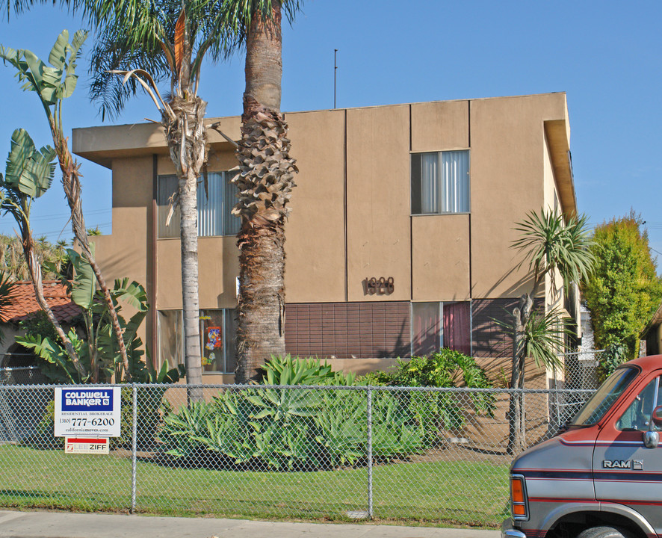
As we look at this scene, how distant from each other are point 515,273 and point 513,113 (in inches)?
124

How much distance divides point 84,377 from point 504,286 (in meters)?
8.52

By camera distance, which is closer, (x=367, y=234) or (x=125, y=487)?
(x=125, y=487)

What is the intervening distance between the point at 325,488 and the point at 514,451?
3.76 metres

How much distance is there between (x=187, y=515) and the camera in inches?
346

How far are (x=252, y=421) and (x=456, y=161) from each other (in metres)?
6.92

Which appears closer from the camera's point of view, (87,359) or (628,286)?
(87,359)

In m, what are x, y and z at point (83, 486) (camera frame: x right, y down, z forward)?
(-3.55, 3.11, 10.65)

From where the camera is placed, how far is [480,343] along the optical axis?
14.6m

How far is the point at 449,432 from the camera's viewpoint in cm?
1321

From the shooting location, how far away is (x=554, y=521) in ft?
18.1

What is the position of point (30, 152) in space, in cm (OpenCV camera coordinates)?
(-583, -225, 1442)

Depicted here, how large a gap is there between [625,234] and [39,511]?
23.6 metres

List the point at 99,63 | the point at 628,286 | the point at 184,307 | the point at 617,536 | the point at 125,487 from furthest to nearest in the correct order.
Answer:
the point at 628,286 > the point at 99,63 > the point at 184,307 > the point at 125,487 > the point at 617,536

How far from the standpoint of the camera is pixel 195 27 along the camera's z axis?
13719mm

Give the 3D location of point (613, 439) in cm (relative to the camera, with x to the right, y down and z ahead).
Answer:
(209, 126, 550)

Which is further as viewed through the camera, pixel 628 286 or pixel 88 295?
pixel 628 286

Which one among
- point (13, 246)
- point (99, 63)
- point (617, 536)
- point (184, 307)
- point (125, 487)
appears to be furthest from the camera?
point (13, 246)

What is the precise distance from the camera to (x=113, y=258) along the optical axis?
17.2 metres

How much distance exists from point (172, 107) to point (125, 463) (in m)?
6.46

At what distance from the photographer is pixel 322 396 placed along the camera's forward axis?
11.3 metres

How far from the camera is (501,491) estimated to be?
375 inches

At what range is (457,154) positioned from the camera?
15062 millimetres
